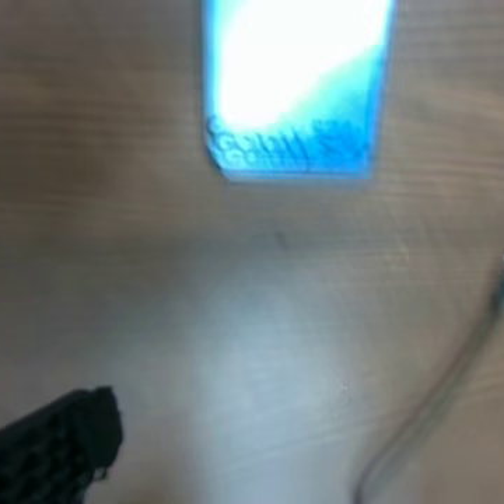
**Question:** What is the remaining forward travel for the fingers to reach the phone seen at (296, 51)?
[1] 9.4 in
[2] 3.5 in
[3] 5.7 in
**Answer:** [3]

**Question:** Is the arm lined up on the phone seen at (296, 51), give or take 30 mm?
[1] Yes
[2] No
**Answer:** [2]

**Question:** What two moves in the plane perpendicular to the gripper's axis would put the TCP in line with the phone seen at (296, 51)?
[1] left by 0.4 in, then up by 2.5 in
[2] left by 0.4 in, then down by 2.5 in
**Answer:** [1]

